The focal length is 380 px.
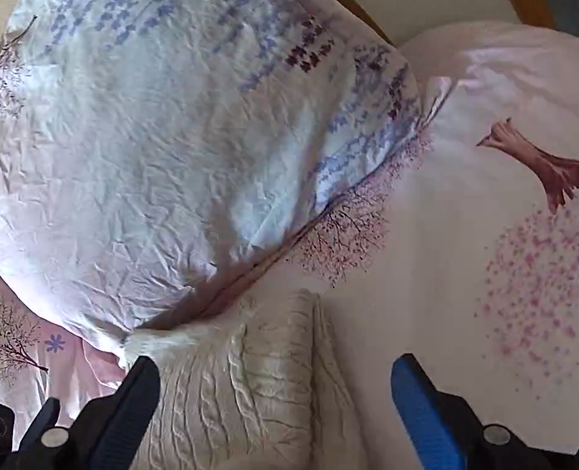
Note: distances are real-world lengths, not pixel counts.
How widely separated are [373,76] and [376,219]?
116 mm

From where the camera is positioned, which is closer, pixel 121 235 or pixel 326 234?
pixel 121 235

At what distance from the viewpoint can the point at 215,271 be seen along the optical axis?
1.090 feet

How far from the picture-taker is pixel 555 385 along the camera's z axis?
0.13 metres

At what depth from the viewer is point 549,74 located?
22.6cm

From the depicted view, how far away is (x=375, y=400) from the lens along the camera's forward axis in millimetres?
197

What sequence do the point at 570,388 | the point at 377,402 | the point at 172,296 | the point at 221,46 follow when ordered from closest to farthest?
the point at 570,388 < the point at 377,402 < the point at 221,46 < the point at 172,296

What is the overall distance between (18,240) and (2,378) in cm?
22.5

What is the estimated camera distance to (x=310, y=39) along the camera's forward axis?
0.803 feet

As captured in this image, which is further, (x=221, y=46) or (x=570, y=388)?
(x=221, y=46)

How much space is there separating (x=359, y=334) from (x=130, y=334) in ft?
0.74

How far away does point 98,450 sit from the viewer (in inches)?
2.59

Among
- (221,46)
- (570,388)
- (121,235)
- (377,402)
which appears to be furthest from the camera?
(121,235)

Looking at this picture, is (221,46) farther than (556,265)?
Yes

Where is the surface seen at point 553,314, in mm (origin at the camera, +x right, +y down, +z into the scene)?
(131, 36, 150)

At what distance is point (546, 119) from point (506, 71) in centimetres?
8.0

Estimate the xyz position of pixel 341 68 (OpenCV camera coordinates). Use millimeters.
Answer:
(39, -125, 261)

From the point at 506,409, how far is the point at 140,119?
281mm

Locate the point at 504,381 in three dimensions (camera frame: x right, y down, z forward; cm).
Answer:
(10.4, 6.8, 15.0)

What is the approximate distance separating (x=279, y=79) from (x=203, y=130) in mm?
64

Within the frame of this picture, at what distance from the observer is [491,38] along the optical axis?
299mm

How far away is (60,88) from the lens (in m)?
0.23

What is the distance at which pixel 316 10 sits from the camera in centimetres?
24.7
